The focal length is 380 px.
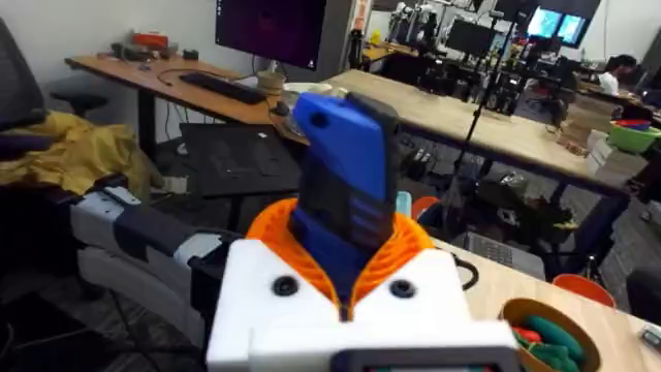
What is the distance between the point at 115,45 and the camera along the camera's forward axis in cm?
187.8

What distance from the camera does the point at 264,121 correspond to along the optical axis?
156.6 centimetres

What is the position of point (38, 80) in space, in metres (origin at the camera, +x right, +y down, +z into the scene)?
(-1.340, -0.455, 1.705)

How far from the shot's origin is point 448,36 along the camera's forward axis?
13.813 feet

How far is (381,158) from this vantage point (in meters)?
0.16

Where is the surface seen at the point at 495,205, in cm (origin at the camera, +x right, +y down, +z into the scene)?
(109.4, 16.8, 258.4)

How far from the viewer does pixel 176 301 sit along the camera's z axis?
421 mm

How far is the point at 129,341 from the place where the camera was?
1393 millimetres

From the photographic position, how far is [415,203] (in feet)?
3.59

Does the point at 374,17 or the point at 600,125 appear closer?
the point at 600,125

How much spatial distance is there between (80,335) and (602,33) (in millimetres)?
6623

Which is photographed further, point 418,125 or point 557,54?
point 557,54

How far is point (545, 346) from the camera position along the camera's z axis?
0.53 m

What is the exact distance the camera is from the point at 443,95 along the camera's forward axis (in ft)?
8.42

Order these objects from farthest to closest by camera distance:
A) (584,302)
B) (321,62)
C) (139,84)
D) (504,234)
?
(321,62) → (504,234) → (139,84) → (584,302)

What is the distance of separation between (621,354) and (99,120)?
2.37 meters

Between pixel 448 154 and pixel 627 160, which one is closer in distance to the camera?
pixel 627 160

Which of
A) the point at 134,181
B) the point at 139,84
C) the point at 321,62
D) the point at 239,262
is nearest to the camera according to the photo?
the point at 239,262

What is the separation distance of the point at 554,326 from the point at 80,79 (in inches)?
86.12

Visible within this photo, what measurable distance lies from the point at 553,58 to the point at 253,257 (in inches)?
258.55

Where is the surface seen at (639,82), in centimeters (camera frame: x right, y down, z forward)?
(412.6, -133.5, 511.2)

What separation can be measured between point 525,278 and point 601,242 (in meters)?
1.50

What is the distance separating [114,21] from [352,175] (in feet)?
7.32
